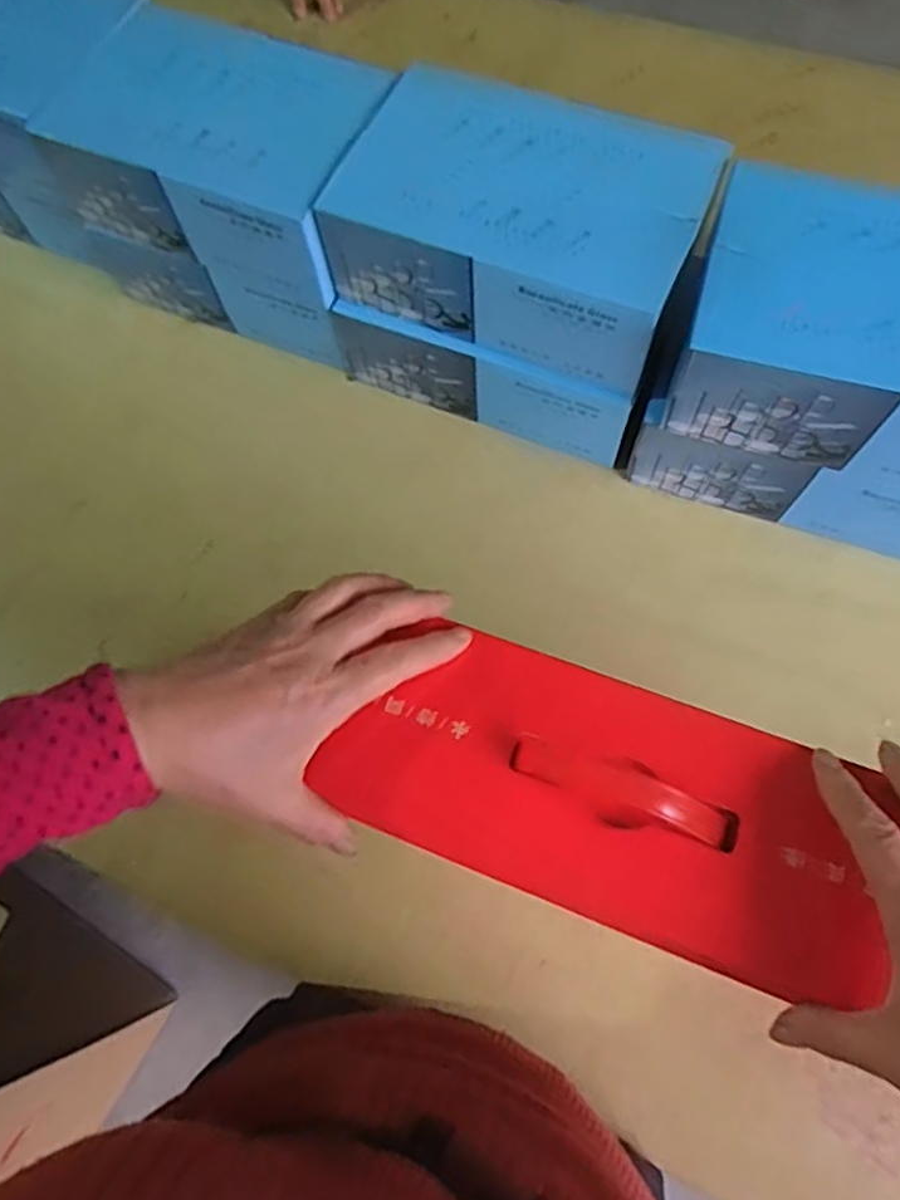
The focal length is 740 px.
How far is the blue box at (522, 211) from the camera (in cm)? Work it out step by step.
Endpoints: (346, 153), (679, 271)
Real size: about 31.6 cm
Apparent size = sqrt((679 - 346)^2 + (271 - 153)^2) = 353 px
Distance from the camera = focal length * real size / apparent size = 740 * 31.6 / 353 = 66.2 cm
